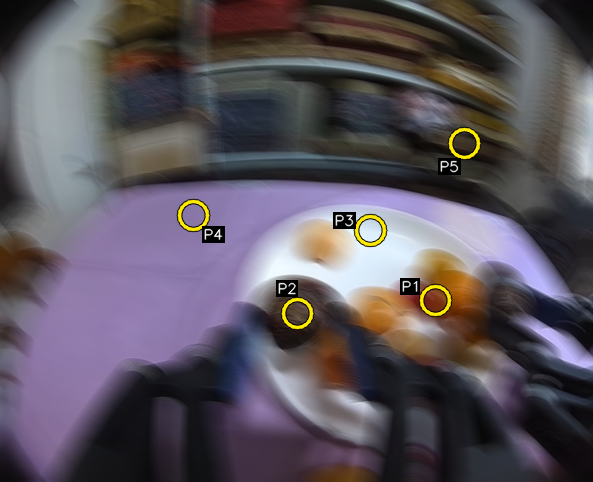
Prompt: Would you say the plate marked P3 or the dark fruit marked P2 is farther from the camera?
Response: The plate

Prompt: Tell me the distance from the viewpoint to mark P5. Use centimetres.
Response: Around 90.7 cm

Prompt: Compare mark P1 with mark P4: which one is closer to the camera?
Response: Mark P1

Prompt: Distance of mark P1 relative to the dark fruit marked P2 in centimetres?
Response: Around 14.9 cm

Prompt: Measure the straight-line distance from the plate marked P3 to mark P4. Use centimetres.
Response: Around 26.3 cm

